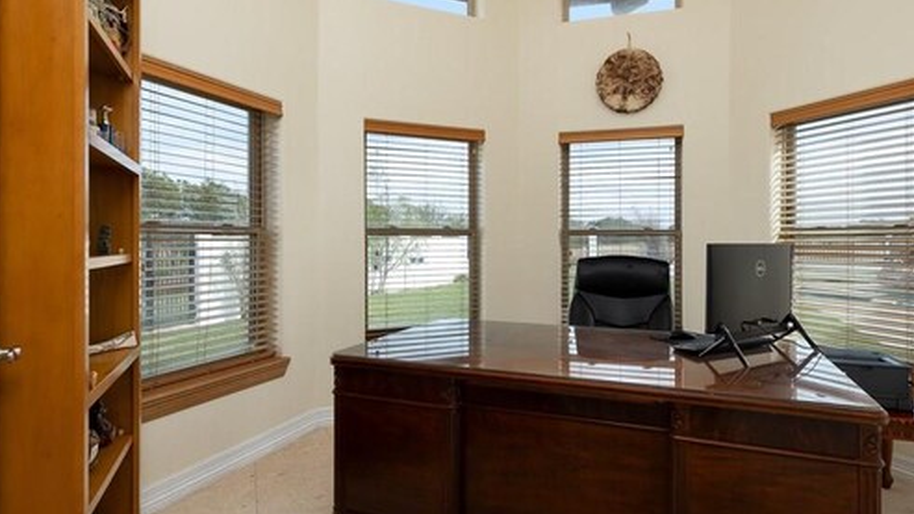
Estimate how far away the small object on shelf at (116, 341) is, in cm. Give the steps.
Endpoints: (87, 347), (137, 338)
Physical span ≈ 19.8 cm
Span in the image = sqrt((137 - 87)^2 + (347 - 338)^2) = 51 px
Focal length ≈ 530 px
Distance from the camera = focal length * physical span / span in the image = 530 * 19.8 / 51 = 205.8 cm
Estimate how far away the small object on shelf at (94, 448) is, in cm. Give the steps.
Endpoints: (91, 427), (91, 466)
Physical span ≈ 14.0 cm
Span in the image = 466 - 427 = 39 px
Distance from the camera = focal length * physical span / span in the image = 530 * 14.0 / 39 = 190.3 cm
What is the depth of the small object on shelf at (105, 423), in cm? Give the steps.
Endpoints: (91, 406), (113, 441)
Physical span ≈ 16.4 cm
Span in the image = sqrt((113 - 91)^2 + (441 - 406)^2) = 41 px
Distance from the camera = focal length * physical span / span in the image = 530 * 16.4 / 41 = 212.0 cm
